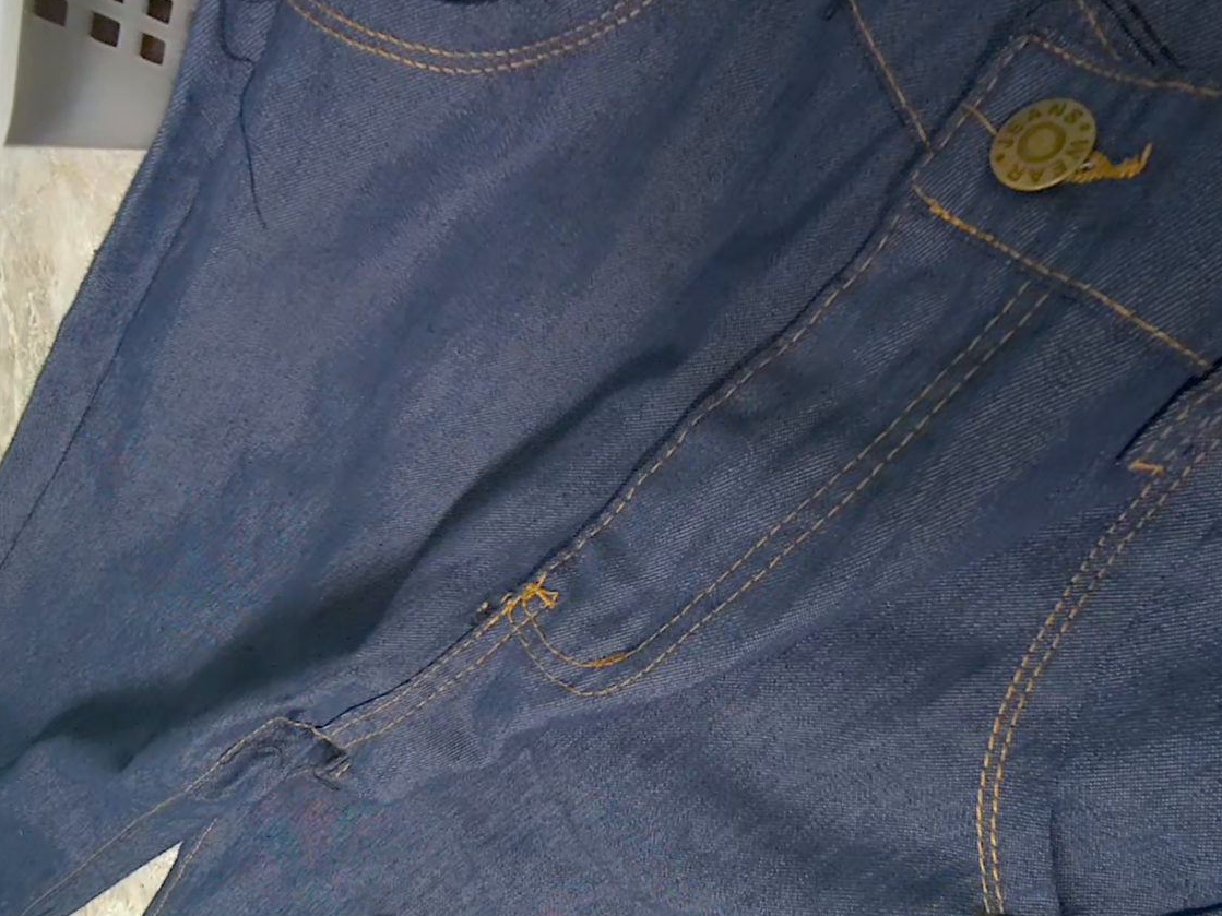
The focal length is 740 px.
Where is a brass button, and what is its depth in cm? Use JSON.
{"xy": [1043, 144], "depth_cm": 16.4}
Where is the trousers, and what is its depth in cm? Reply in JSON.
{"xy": [679, 544], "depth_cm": 20.0}
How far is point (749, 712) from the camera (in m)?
0.218
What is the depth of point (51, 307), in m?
0.346
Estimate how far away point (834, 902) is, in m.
0.213
